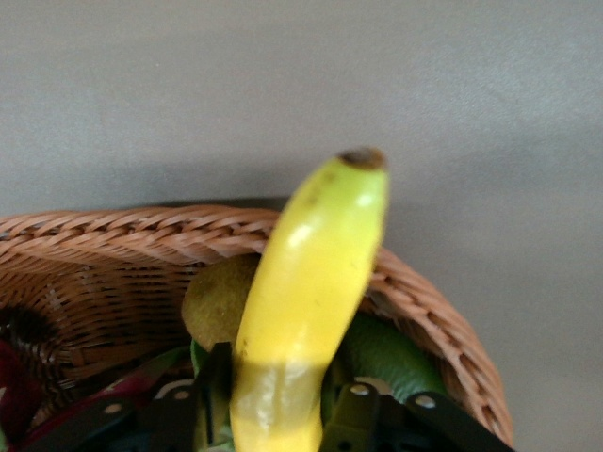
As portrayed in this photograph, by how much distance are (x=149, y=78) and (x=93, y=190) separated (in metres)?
0.08

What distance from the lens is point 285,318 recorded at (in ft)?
0.41

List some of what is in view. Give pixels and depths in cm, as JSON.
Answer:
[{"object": "banana", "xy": [306, 301], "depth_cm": 12.2}, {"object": "brownish fruit", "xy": [218, 301], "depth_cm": 17.0}, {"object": "green avocado", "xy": [391, 353], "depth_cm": 16.3}]

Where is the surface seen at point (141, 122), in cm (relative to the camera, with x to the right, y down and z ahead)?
(-9.7, -6.2, 21.6)

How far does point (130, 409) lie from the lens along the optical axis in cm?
10.8

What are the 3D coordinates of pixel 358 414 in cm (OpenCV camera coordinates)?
(1.5, 5.3, 10.2)

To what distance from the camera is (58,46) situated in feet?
0.69

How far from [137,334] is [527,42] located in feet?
0.95

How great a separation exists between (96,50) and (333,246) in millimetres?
194

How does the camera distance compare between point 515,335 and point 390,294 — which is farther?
point 515,335

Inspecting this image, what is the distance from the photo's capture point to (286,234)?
121mm

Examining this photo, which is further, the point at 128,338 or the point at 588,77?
the point at 128,338

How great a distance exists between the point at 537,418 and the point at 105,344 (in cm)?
29.1

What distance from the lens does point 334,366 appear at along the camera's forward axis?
13.4 cm

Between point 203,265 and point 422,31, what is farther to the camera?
point 203,265

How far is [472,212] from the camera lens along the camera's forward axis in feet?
0.68

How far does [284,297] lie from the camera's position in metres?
0.12

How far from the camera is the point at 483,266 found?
0.702 feet
